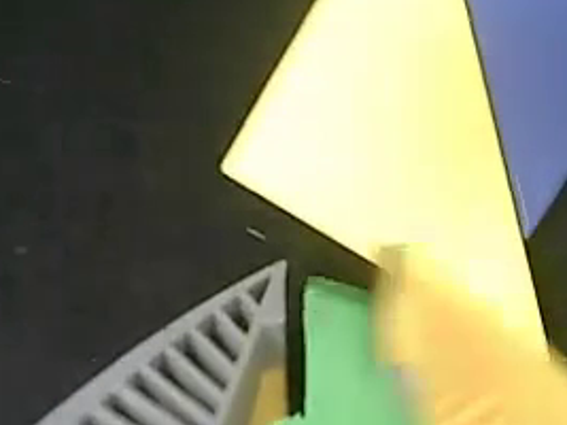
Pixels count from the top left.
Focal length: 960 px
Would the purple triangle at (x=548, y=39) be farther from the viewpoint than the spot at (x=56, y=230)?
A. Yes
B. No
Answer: B.
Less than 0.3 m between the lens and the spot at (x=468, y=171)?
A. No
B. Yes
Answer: B.
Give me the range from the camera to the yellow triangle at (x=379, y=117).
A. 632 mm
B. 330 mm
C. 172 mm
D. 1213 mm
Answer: C.
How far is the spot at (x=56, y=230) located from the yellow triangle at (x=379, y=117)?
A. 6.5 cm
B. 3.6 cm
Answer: A.
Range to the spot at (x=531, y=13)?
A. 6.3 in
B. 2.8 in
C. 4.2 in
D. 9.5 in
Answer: A.
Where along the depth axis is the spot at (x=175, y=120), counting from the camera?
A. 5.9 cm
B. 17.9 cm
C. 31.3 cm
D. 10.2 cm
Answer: B.
